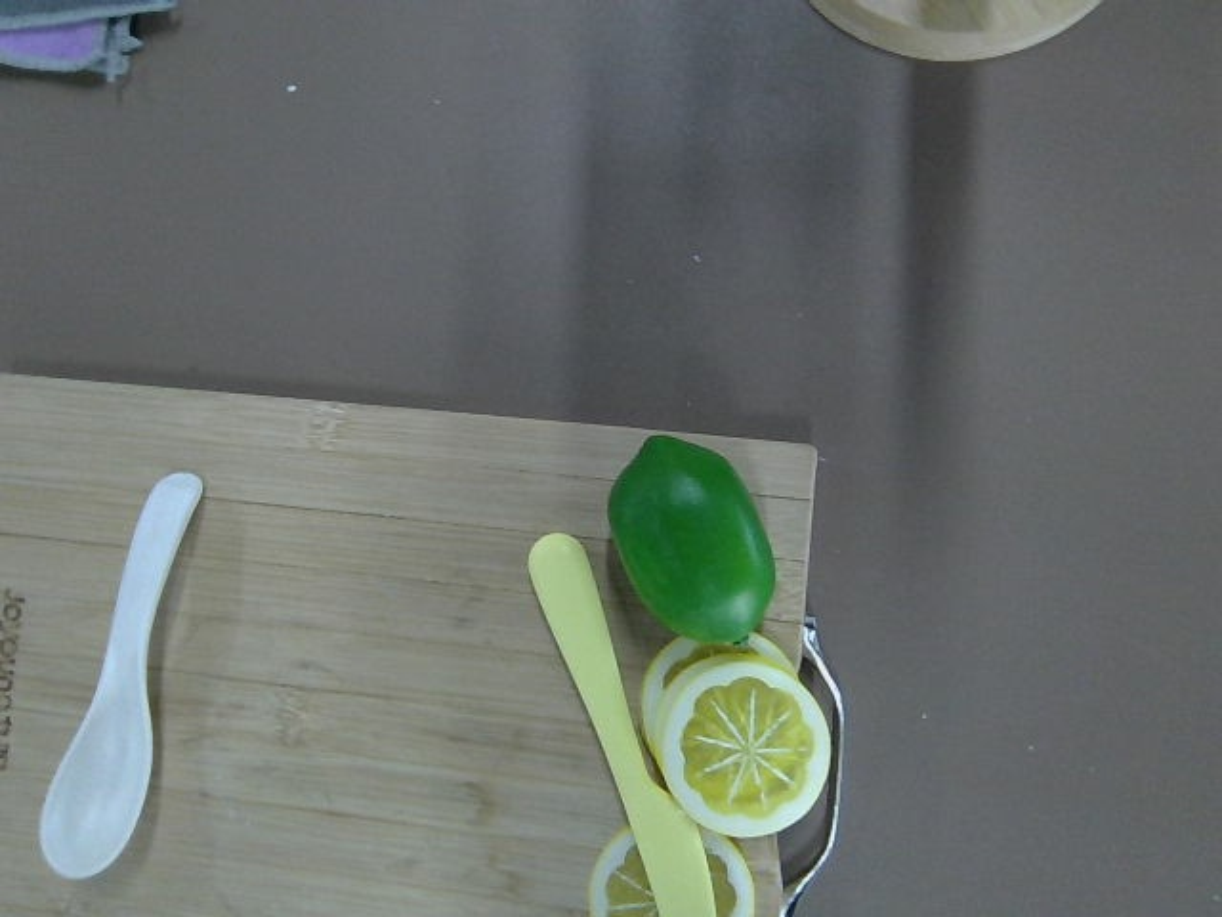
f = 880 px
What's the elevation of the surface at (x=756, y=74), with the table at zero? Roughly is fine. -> It's 0 cm up.
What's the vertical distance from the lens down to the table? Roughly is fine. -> It's 34 cm up.
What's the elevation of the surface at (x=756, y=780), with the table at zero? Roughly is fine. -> Its height is 3 cm.
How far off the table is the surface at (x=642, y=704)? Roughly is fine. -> Its height is 2 cm.
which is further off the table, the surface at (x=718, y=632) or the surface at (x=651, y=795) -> It's the surface at (x=718, y=632).
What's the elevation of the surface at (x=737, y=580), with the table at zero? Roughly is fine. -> It's 6 cm up.
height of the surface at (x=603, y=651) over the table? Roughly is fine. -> It's 2 cm up.
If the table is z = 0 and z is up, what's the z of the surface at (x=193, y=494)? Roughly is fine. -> Its height is 2 cm.
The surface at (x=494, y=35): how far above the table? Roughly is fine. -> It's 0 cm up.
